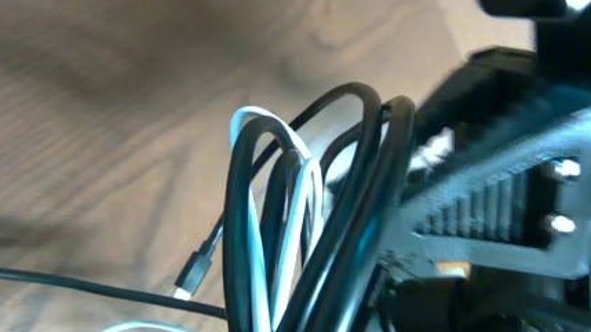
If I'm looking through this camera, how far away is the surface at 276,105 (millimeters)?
Estimated at 392 mm.
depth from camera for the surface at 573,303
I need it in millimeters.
Its depth is about 292 mm.
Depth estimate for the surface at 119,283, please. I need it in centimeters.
Somewhere near 24 cm.
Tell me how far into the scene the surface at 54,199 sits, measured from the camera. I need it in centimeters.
Roughly 23 cm.
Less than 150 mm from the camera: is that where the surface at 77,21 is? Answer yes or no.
No.
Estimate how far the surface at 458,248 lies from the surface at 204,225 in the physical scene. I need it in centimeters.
I get 19 cm.
